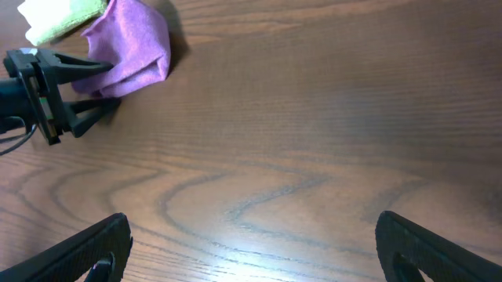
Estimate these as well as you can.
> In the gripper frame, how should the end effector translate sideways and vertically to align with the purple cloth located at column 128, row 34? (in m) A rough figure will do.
0.16 m to the left, 0.06 m up.
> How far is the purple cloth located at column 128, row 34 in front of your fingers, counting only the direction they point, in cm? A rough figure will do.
29 cm.
